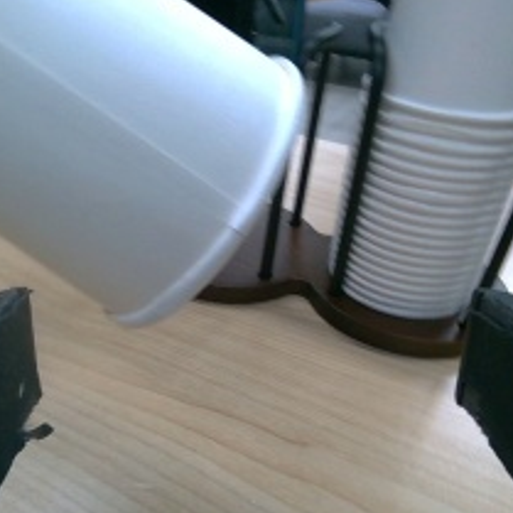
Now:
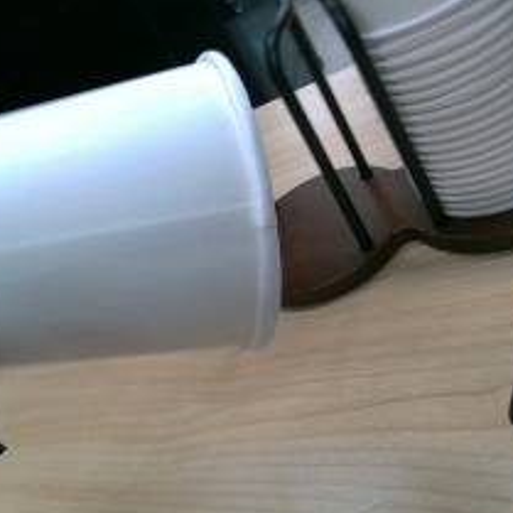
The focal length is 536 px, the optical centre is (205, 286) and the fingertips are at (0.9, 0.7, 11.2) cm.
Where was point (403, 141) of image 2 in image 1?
[354, 205]
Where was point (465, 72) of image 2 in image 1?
[435, 178]
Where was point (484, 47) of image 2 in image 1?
[461, 169]
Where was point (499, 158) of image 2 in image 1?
[410, 266]
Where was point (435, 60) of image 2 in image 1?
[422, 152]
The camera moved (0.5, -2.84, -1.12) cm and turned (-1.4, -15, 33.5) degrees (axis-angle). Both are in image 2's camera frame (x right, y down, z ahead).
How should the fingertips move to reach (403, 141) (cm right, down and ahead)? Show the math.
Same point in image 1: (354, 205)
Lens distortion: small
Without the rotation = (354, 205) rotated by (1.4, 15, -33.5) degrees = (429, 65)
Shift in y = 65 - 141 = -76 px
Pixels from centre = 65 - 286 = -221 px
Depth = (focal length * move down - pixels from centre * move ahead) / shift = (536 * (-2.84) - (-221) * (-1.12)) / (-76) = (-1522.24 - 247.52) / (-76) = -1769.76 / (-76) = 23.3 cm
Right of the camera = (x - centre x) * depth / focal length = (403 - 205) * 23.3 / 536 = 8.6 cm
Down from the camera = (y - centre y) * depth / focal length = (141 - 286) * 23.3 / 536 = -6.3 cm
From the fingertips = (right, down, depth) - fingertips = (8.6, -6.3, 23.3) - (0.9, 0.7, 11.2) = (7.7, -7.0, 12.1) cm
Between the fingers? no
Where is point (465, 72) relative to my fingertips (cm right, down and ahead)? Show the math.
Same point in image 1: (435, 178)
Lens distortion: small
Without the rotation = (435, 178) rotated by (1.4, 15, -33.5) degrees = (495, -21)
Shift in y = -21 - 72 = -93 px
Pixels from centre = -21 - 286 = -307 px
Depth = (focal length * move down - pixels from centre * move ahead) / shift = (536 * (-2.84) - (-307) * (-1.12)) / (-93) = (-1522.24 - 343.84) / (-93) = -1866.08 / (-93) = 20.1 cm
Right of the camera: about 9.8 cm
Down from the camera: about -8.1 cm
From the fingertips = (right, down, depth) - fingertips = (9.8, -8.1, 20.1) - (0.9, 0.7, 11.2) = (8.9, -8.8, 8.9) cm
Between the fingers? no
